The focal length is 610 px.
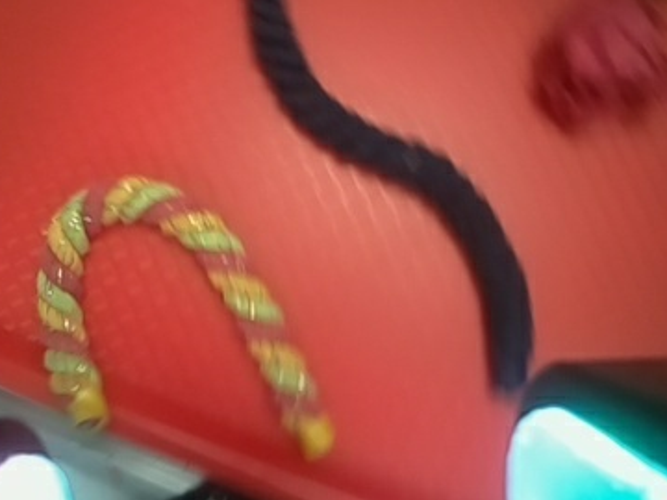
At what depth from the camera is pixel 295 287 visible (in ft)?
0.81

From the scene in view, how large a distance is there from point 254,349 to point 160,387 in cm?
4.4

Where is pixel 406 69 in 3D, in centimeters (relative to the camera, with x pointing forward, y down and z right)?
(25.6, -7.5, 3.1)

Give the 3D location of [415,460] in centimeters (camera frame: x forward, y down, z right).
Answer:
(24.7, 8.4, 3.3)

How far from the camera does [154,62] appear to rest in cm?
25.0

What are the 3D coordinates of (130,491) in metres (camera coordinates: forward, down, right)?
(0.242, 0.098, -0.082)

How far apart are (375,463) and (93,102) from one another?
0.19 m

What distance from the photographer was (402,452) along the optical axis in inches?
9.71

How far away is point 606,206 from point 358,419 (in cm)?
13.5

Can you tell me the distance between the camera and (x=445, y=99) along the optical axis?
25.6 centimetres

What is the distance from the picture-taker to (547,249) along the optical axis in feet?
0.84

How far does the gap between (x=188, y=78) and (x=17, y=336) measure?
0.13 meters

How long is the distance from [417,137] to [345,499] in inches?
5.79

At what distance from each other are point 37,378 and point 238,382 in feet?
0.26

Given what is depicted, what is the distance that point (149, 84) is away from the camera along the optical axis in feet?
0.82

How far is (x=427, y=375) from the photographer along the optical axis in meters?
0.25

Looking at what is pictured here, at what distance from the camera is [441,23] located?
0.26 meters

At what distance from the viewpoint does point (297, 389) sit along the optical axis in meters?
0.23
